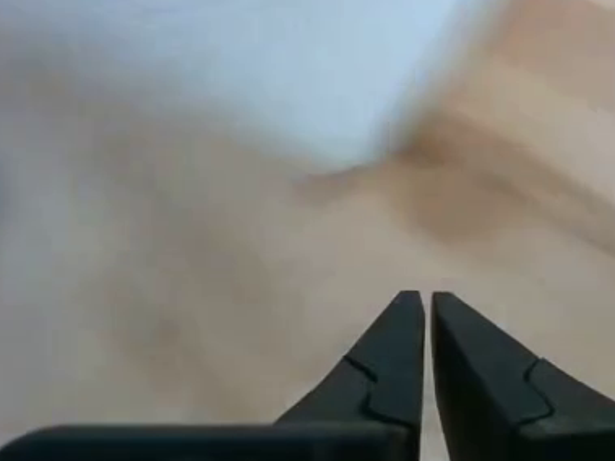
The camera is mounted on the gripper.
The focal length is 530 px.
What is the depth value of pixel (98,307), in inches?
Approx. 12.3 inches
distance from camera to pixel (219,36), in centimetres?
Approx. 30.9 centimetres
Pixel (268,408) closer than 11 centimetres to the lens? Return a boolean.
False
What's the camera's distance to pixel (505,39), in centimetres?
Approx. 22.9 centimetres
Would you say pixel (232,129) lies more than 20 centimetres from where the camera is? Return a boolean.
True
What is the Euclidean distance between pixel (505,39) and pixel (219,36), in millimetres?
Approx. 161 millimetres
